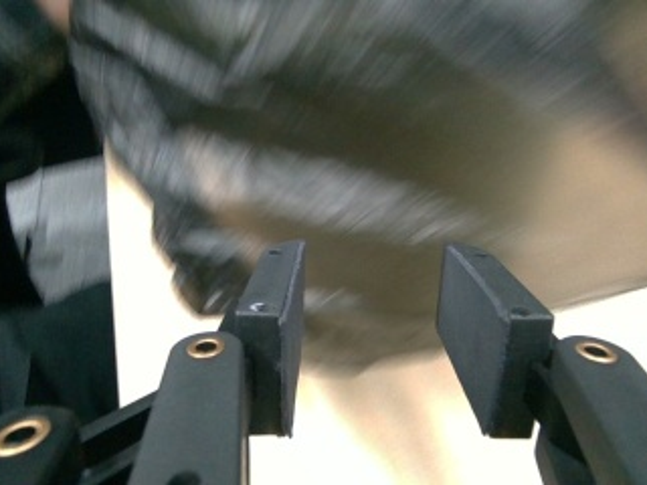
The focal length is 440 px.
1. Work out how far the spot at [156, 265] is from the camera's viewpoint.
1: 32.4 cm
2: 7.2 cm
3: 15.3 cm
1
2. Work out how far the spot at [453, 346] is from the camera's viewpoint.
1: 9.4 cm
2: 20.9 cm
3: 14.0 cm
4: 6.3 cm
1
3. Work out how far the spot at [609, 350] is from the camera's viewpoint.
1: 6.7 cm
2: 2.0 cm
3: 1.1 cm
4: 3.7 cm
1
